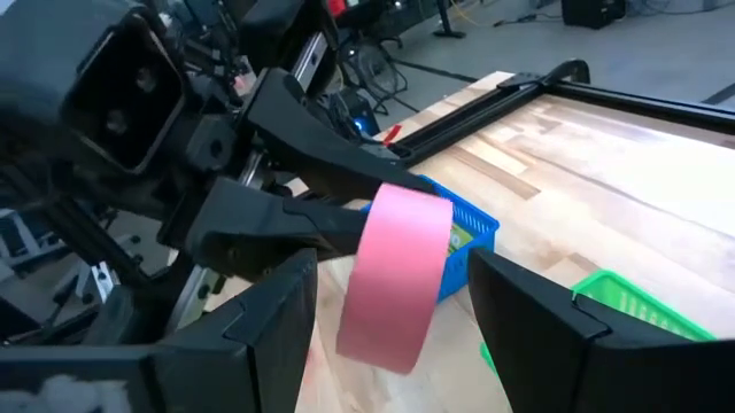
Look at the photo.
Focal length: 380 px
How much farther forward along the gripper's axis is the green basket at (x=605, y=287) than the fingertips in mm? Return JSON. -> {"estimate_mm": 134}
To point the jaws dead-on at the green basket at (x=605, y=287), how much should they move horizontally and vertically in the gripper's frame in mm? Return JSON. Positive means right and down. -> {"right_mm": 162, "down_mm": 93}
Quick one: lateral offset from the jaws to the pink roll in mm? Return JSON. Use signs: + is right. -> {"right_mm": -4}
